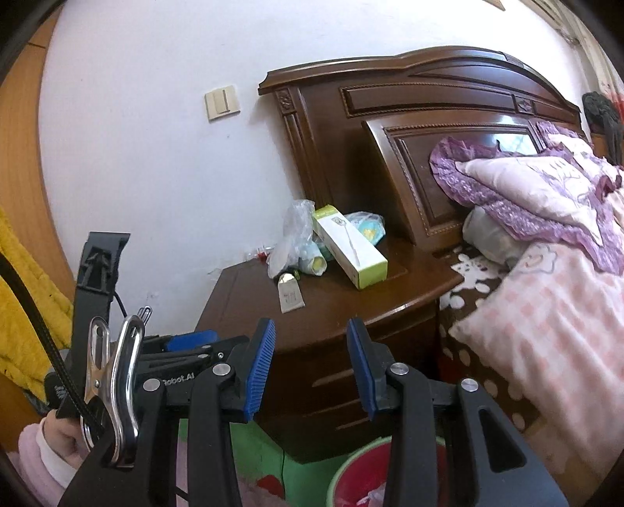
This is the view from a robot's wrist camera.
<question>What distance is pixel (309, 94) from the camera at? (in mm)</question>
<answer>507</answer>
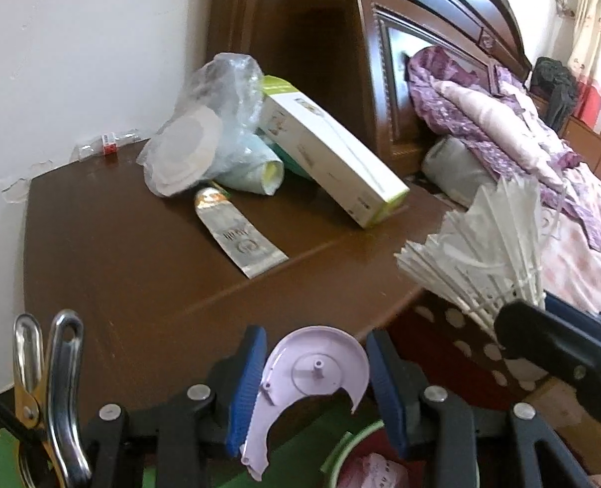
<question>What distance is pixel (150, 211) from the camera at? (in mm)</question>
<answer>265</answer>
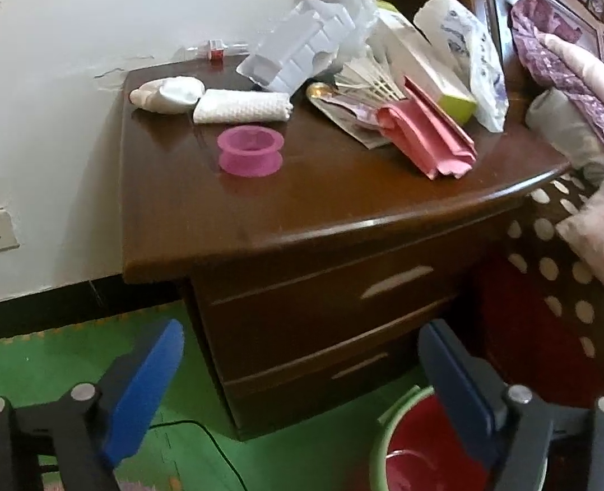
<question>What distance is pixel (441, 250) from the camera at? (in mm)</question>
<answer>337</answer>
